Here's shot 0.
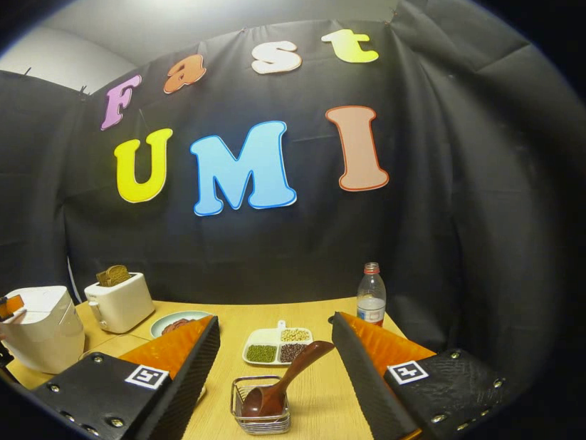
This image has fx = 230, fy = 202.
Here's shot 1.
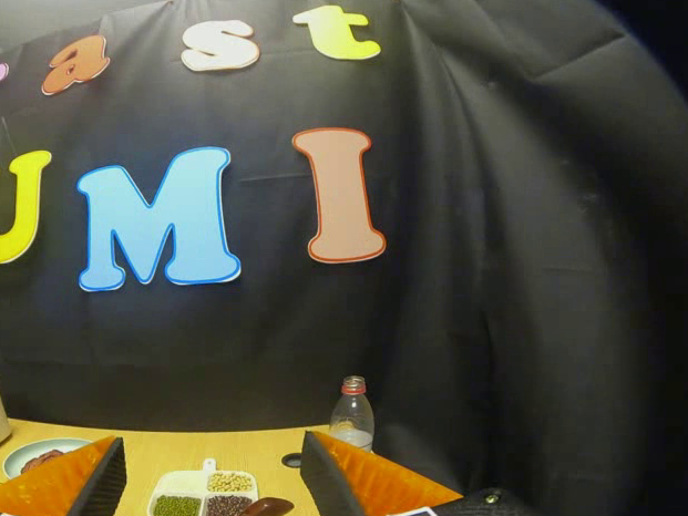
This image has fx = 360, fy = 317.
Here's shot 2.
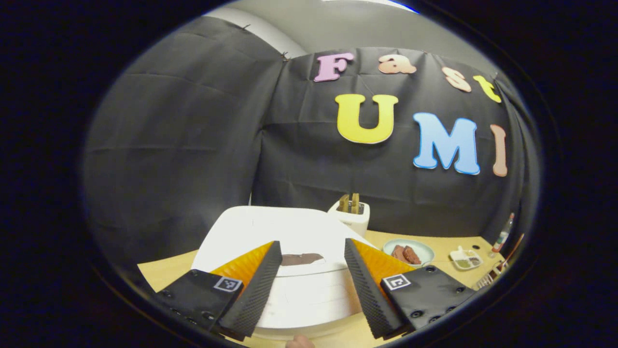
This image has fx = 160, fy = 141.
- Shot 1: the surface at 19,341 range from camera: 52.0 cm
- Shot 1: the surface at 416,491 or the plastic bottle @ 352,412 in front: the surface at 416,491
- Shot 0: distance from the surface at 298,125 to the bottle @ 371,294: 58.7 cm
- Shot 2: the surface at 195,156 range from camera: 63.5 cm
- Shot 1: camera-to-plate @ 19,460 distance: 32.5 cm
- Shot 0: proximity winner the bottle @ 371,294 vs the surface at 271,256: the bottle @ 371,294
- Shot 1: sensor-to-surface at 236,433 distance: 63.0 cm
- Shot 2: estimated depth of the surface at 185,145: 57.1 cm
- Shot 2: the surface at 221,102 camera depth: 67.5 cm
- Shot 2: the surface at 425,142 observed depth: 56.5 cm
